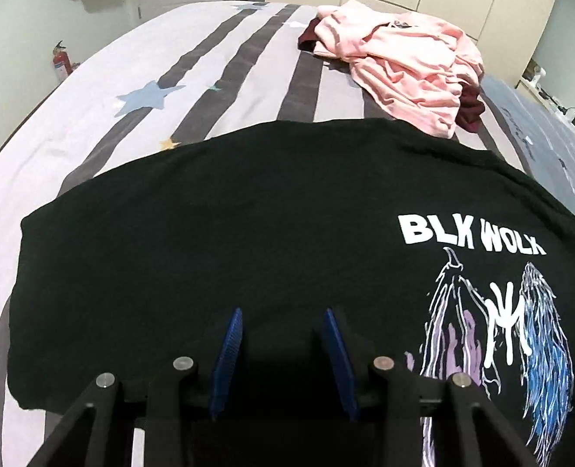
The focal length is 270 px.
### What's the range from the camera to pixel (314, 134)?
9.4 inches

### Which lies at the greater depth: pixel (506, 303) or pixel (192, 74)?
pixel (192, 74)

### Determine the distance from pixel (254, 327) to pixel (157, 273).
2.9 inches

